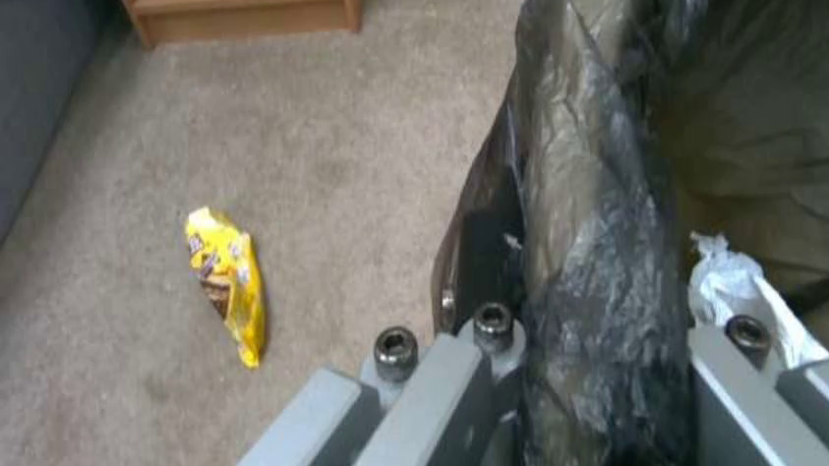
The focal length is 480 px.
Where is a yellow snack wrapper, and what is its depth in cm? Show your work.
Pixel: (221, 249)
Opposite edges: (206, 293), (260, 279)
Span in the image = √((260 − 206)² + (293 − 279)²) = 56 px
Actual span ≈ 7.2 cm
Depth = focal length × actual span / span in the image = 480 × 7.2 / 56 = 61.7 cm
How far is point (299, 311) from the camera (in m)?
0.599
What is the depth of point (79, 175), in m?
0.731
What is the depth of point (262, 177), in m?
0.713
